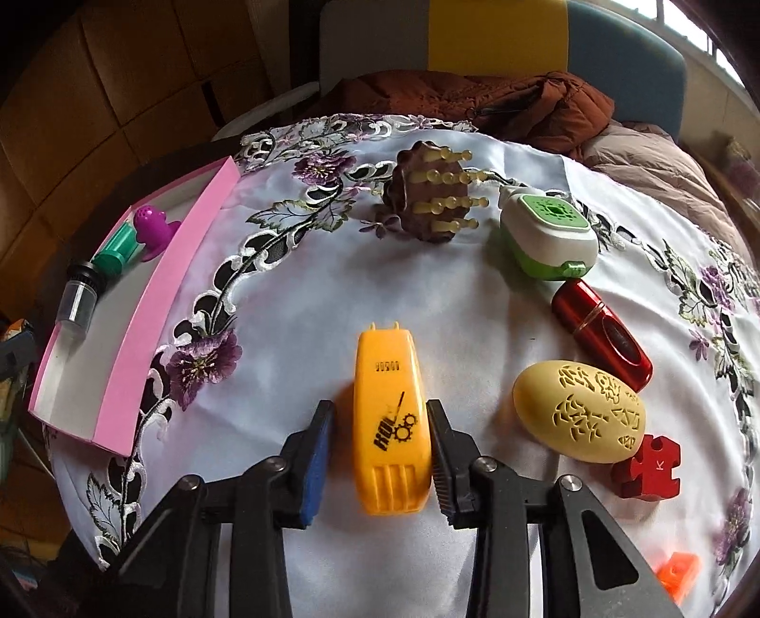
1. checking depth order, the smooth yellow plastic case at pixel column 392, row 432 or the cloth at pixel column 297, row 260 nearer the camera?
the smooth yellow plastic case
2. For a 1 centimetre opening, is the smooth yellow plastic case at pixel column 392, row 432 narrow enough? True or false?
false
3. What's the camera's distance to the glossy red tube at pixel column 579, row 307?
12 centimetres
